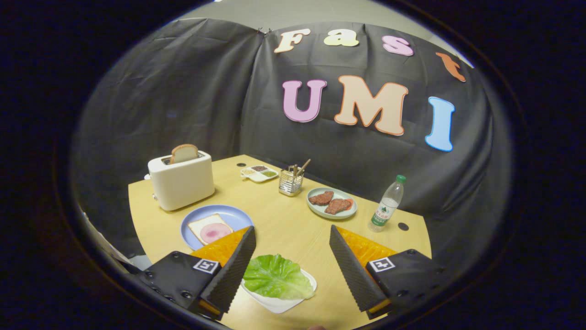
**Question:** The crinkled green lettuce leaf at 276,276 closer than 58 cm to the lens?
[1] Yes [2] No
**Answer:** 1

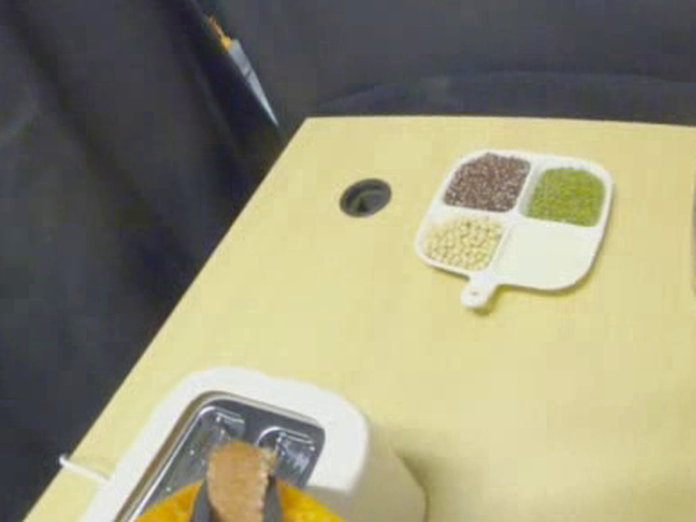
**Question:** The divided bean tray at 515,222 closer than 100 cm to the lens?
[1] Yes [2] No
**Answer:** 1

